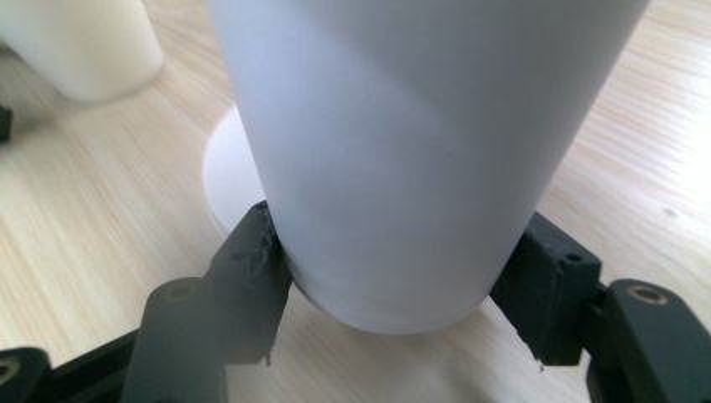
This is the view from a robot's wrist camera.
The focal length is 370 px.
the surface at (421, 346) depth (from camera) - 4 in
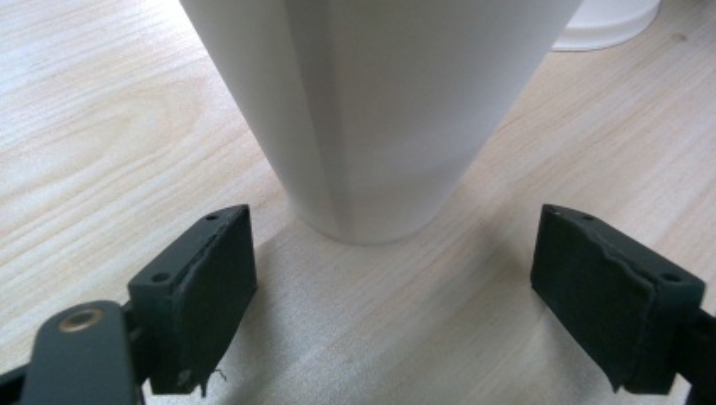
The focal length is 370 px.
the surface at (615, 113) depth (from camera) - 5 in
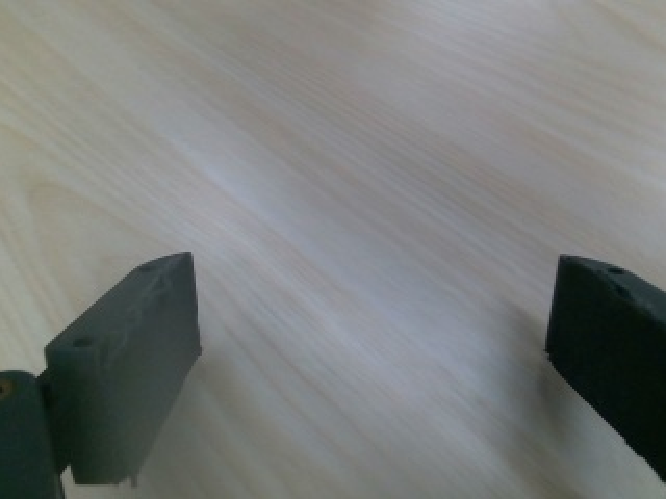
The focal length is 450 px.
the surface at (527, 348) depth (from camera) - 4 in
